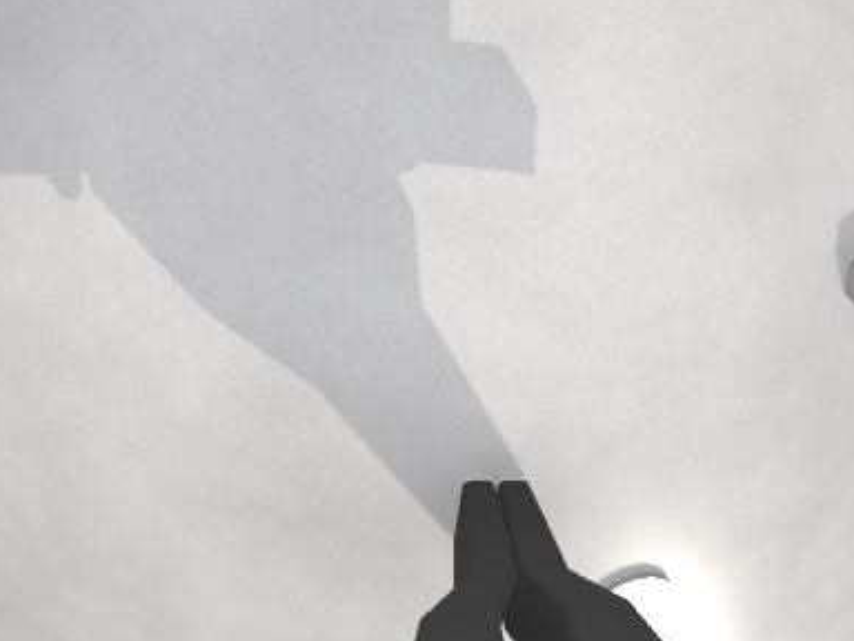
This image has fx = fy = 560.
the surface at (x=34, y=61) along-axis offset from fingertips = 0.2 in.
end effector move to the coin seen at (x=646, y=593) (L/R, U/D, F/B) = Right by 1.6 in, down by 1.0 in and back by 0.1 in.
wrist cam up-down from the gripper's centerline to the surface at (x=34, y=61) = Up by 3.2 in.
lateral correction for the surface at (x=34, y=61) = Left by 3.1 in.
